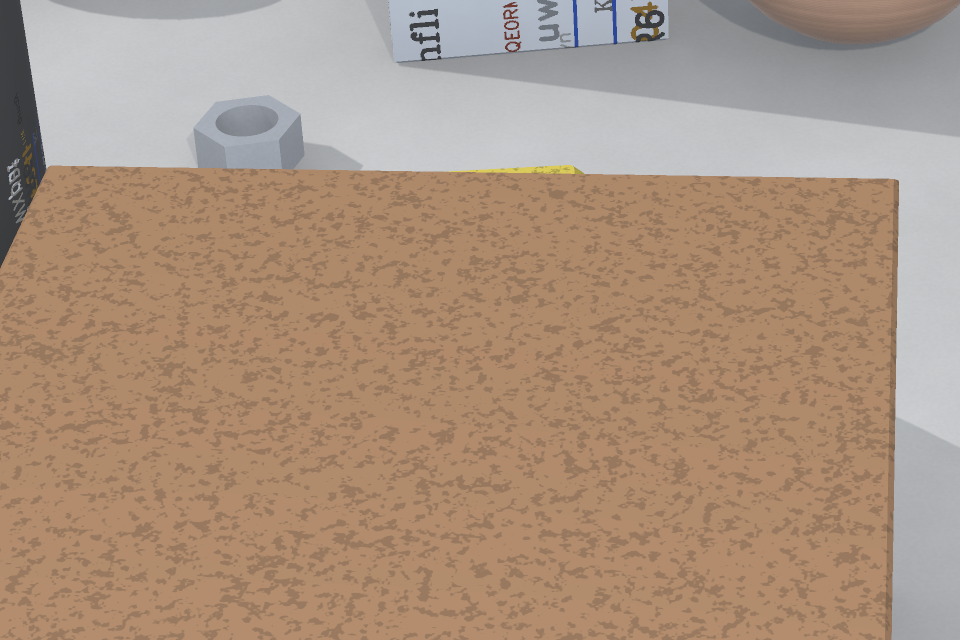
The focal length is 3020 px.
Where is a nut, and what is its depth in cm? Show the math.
Location: (249, 135)
Endpoints: (194, 132), (301, 132)
Size in pixels = 301 - 194 = 107 px
Actual size ~ 2.2 cm
Distance = focal length * actual size / size in pixels = 3020 * 2.2 / 107 = 62.1 cm
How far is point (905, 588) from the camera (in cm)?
49.9
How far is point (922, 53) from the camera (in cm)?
65.0
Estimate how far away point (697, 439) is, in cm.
40.2
